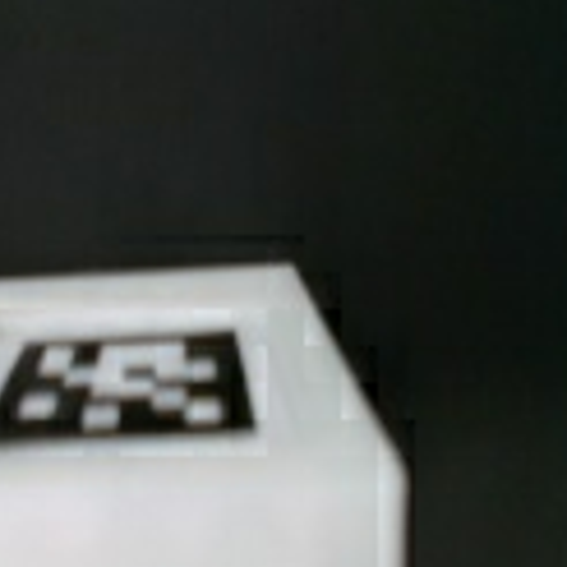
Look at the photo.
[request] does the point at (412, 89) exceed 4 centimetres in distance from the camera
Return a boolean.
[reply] true
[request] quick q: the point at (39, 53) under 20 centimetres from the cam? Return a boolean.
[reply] true
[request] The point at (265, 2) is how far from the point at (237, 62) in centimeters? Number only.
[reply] 0.5
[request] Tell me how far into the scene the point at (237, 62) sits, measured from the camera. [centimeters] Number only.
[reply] 8.4
